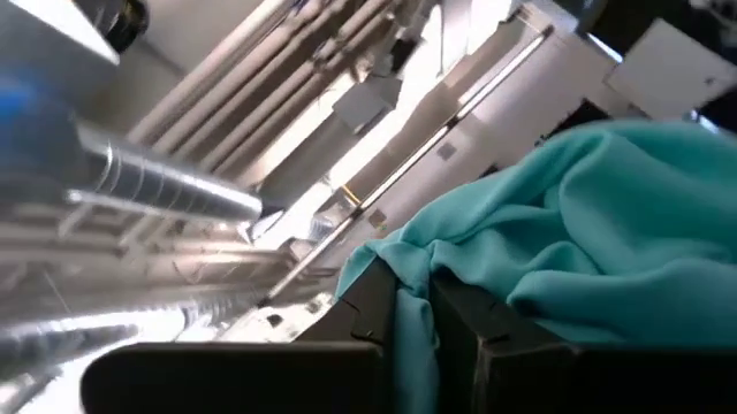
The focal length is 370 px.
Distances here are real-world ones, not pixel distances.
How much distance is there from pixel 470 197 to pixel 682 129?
0.057 metres

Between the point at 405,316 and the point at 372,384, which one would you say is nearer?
the point at 372,384

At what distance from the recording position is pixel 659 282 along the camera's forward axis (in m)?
0.083

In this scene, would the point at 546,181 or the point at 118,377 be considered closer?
the point at 118,377

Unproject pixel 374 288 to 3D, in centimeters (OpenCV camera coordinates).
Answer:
(0.1, 1.7, 8.1)

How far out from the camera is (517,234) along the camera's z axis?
9.6 centimetres

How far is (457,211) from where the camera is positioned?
9.7cm

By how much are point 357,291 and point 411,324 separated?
0.013 m

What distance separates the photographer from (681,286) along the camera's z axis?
0.269ft

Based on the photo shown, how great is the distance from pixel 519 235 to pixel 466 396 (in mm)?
44

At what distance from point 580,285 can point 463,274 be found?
0.026m

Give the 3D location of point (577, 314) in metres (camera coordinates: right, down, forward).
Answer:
(0.046, 0.023, 0.083)

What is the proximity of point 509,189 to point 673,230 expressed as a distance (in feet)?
0.139

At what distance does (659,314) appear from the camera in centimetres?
8.3

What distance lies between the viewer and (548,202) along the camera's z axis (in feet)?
0.317

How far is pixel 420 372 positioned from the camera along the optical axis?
7.2cm

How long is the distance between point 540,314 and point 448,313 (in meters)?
0.024

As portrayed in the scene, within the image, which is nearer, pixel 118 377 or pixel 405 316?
pixel 118 377

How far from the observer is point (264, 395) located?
36 mm

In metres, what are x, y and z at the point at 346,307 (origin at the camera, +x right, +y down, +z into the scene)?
(-0.005, 0.018, 0.070)

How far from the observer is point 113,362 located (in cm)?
3.6
